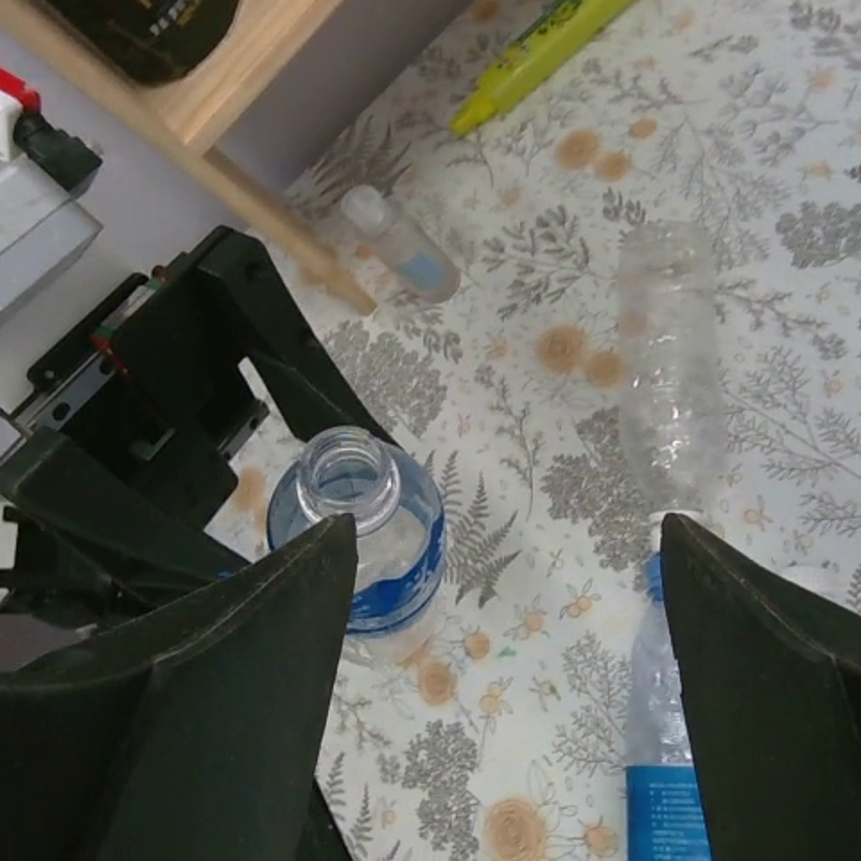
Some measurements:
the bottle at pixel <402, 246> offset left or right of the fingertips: 84 mm left
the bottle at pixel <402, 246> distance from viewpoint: 530 mm
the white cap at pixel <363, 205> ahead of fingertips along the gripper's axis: 366 mm
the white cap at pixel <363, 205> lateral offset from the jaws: 107 mm left
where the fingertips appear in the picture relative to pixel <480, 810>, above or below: above
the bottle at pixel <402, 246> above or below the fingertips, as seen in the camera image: above
